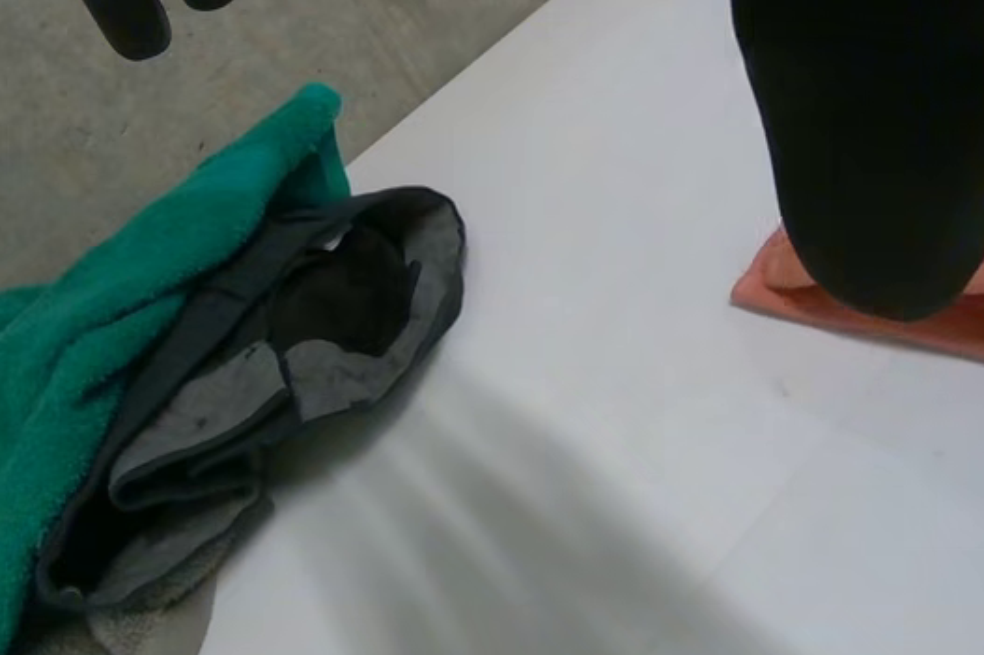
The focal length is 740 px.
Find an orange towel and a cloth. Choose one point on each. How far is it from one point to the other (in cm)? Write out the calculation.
Orange towel: at (979, 327), depth ≈ 22.5 cm
Cloth: at (299, 336), depth ≈ 35.4 cm
Offset across the image ≈ 23.4 cm
Depth offset = 35.4 - 22.5 = 12.9 cm
Total distance = √(offset across the image² + depth offset²) = √(23.4² + 12.9²) = 26.7 cm
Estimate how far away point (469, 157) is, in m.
0.555
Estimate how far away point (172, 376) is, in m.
0.334
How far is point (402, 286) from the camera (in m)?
0.392
